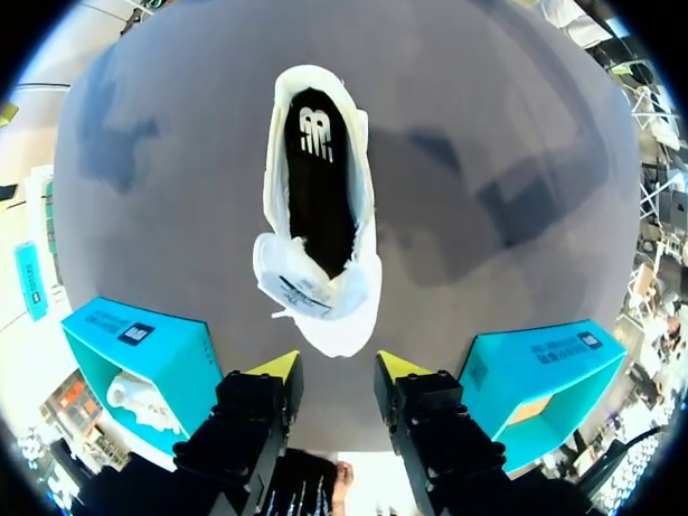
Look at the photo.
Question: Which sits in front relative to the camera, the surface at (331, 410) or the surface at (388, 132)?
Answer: the surface at (388, 132)

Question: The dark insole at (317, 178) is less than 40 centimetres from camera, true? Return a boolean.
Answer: true

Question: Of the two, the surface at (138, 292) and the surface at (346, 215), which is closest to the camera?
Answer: the surface at (346, 215)

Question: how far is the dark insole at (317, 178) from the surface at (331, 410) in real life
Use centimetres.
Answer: roughly 36.3 centimetres

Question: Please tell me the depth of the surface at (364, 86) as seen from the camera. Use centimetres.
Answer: roughly 22.0 centimetres

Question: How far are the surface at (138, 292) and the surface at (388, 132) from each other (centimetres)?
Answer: roughly 47.2 centimetres

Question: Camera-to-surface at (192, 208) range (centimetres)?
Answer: roughly 26.4 centimetres

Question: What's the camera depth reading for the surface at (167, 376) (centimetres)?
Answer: roughly 19.9 centimetres

